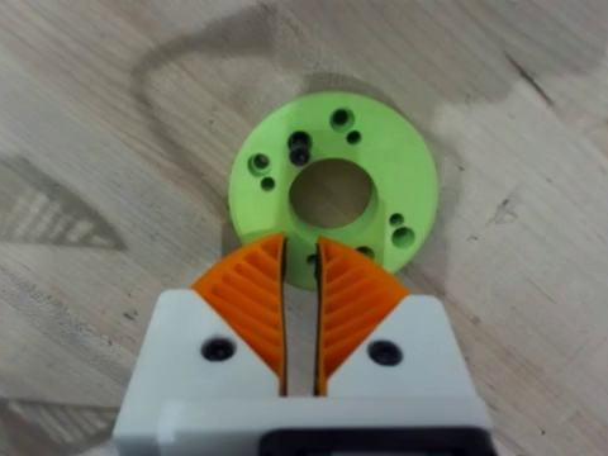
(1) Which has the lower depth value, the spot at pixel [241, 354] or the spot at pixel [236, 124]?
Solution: It's the spot at pixel [241, 354].
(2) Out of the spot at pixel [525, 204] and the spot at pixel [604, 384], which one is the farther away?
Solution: the spot at pixel [604, 384]
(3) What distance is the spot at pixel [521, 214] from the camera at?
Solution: Its depth is about 0.219 m.
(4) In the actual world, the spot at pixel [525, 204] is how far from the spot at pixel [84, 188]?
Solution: Around 0.206 m, point to point.
